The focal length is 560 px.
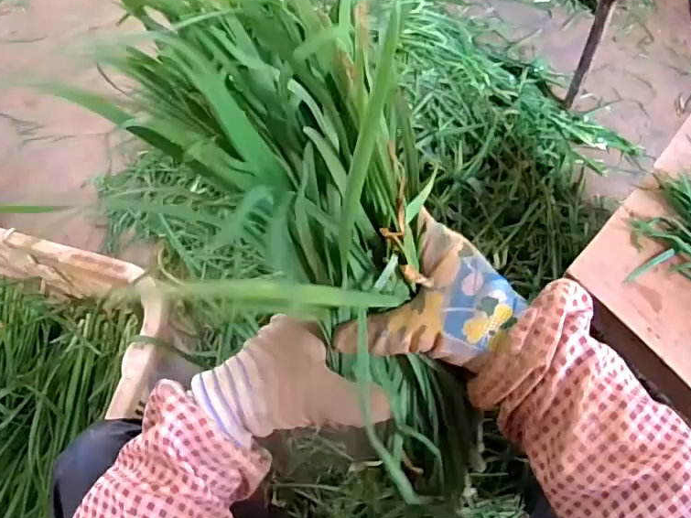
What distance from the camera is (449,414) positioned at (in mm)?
370

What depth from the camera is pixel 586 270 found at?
53.9 cm

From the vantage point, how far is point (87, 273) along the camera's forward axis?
0.661 m

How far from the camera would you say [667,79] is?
1.167 metres

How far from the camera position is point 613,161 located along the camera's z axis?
42.36 inches

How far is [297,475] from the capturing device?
2.667ft

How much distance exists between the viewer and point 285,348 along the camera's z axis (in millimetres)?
329

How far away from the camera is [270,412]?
31.5cm
